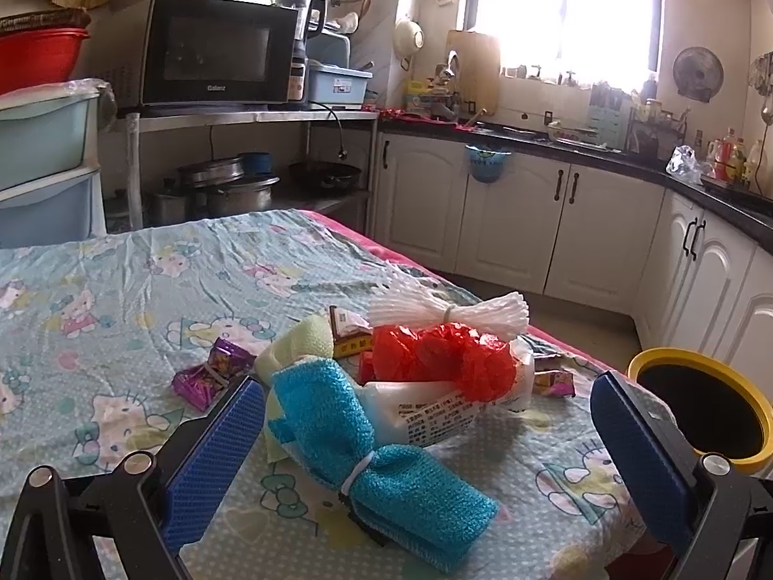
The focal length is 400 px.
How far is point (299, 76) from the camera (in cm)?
112.4
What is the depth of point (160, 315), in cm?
39.4
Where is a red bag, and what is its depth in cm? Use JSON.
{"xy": [463, 356], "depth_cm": 26.3}
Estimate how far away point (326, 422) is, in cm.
21.3
